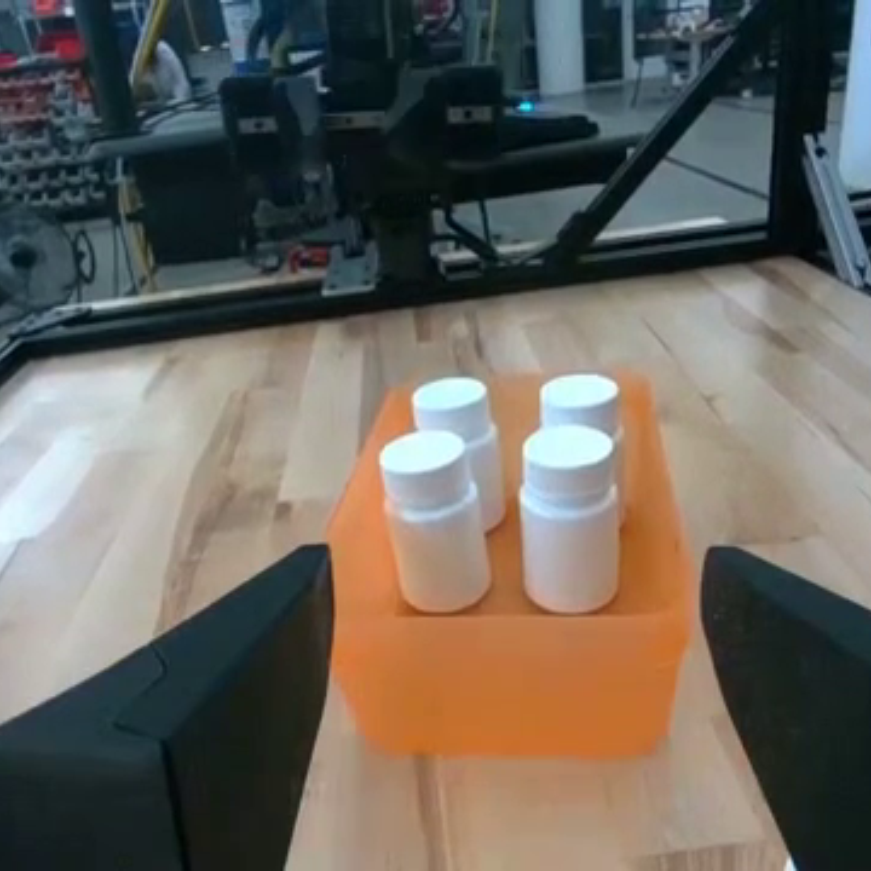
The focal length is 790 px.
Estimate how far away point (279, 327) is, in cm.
68.1
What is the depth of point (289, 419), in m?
0.526
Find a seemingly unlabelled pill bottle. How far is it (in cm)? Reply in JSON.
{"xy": [429, 485], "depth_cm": 30.7}
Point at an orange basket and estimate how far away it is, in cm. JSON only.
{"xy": [499, 678], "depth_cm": 25.2}
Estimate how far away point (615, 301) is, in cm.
65.8
